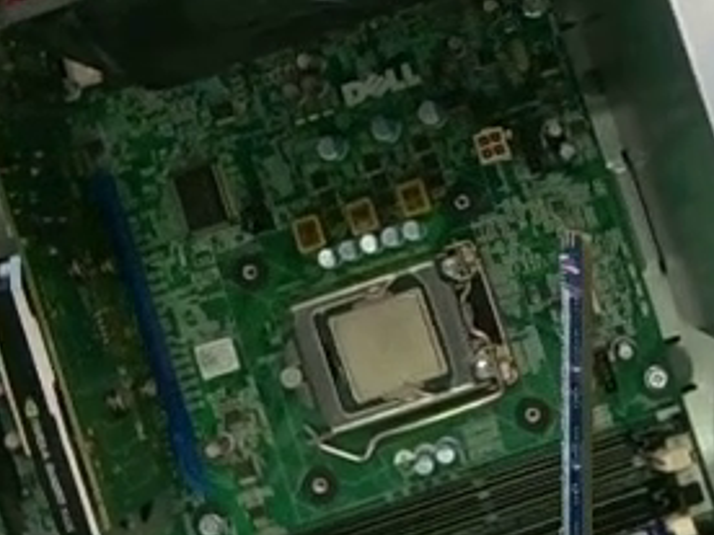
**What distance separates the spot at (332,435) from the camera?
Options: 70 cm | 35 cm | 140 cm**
35 cm

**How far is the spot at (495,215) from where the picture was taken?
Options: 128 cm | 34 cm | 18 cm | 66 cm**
34 cm

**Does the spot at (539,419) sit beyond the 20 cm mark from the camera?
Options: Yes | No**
Yes

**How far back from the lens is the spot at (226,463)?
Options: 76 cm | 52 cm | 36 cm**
36 cm

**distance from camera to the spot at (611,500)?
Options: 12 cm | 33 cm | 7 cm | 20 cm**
33 cm

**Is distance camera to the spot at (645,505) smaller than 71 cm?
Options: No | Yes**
Yes

